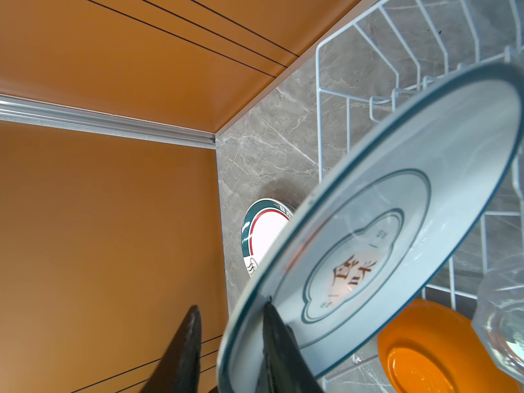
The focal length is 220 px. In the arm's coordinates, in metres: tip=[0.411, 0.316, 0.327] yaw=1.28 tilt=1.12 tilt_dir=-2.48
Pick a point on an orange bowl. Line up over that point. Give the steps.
Orange bowl: pixel (433, 356)
Going straight down, the gripper lands at: (305, 294)
Gap right in the image ≈ -0.006 m, after correcting for the viewing angle (in raw pixels, the point is right of the landing spot)
Gap up in the image ≈ -0.089 m
Image right, in the arm's axes = (cos(yaw), sin(yaw)) = (cos(1.28), sin(1.28)) = (0.287, 0.958)
Image up, in the arm's axes = (-sin(yaw), cos(yaw)) = (-0.958, 0.287)
Move = gap right × image right + gap up × image up = -0.006 × (0.287, 0.958) + (-0.089) × (-0.958, 0.287) = (0.084, -0.031) m
Target = tip + move = (0.411, 0.316) + (0.084, -0.031) = (0.495, 0.285) m
Distance to move = √(0.084² + (-0.031)²) = 0.090 m
Already lined up (within 0.02 m)? 0.090 ≥ 0.02, so no
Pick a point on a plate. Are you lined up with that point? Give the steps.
Plate: pixel (370, 235)
Going straight down, the gripper lands at: (305, 294)
Gap right in the image ≈ 0.025 m
Gap up in the image ≈ 0.031 m
Image right, in the arm's axes = (cos(yaw), sin(yaw)) = (cos(1.28), sin(1.28)) = (0.287, 0.958)
Image up, in the arm's axes = (-sin(yaw), cos(yaw)) = (-0.958, 0.287)
Move = gap right × image right + gap up × image up = 0.025 × (0.287, 0.958) + 0.031 × (-0.958, 0.287) = (-0.023, 0.033) m
Target = tip + move = (0.411, 0.316) + (-0.023, 0.033) = (0.388, 0.349) m
Distance to move = √((-0.023)² + 0.033²) = 0.040 m
Lined up (within 0.02 m)? 0.040 ≥ 0.02, so no
